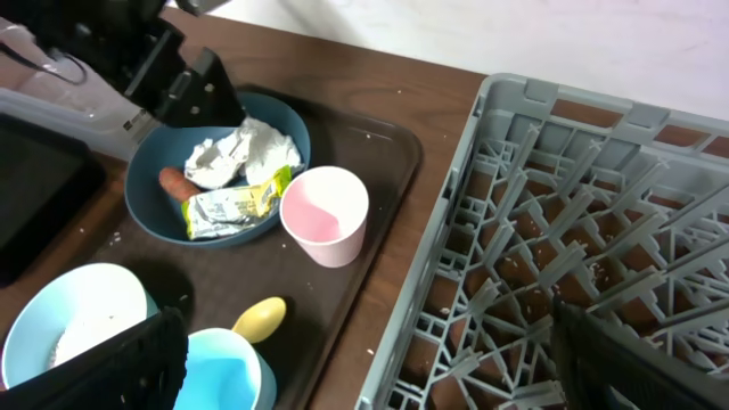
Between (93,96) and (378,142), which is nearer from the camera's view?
(378,142)

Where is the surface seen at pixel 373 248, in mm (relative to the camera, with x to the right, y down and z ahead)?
(12, 46, 372)

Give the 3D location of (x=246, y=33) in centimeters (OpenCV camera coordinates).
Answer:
(-18.3, -27.1, 58.8)

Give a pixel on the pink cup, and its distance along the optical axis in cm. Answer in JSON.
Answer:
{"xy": [325, 216], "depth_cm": 37.0}

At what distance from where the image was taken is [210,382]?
300 millimetres

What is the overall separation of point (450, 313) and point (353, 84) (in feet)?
1.08

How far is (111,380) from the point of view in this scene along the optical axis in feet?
0.22

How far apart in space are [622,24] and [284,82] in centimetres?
40.9

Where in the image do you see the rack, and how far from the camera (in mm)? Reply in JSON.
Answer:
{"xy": [570, 251], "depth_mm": 278}

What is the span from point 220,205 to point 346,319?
6.85 inches

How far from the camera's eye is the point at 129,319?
1.162 ft

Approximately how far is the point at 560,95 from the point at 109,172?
520 millimetres

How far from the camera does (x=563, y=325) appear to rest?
0.09 m

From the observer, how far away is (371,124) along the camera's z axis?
0.46 meters

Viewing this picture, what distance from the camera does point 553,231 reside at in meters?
0.36

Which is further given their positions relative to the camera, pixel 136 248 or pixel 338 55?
pixel 338 55

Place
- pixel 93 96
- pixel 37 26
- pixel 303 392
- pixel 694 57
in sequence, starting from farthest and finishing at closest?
pixel 93 96 → pixel 694 57 → pixel 303 392 → pixel 37 26

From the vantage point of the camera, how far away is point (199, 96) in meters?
0.29

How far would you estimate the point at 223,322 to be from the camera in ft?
1.16
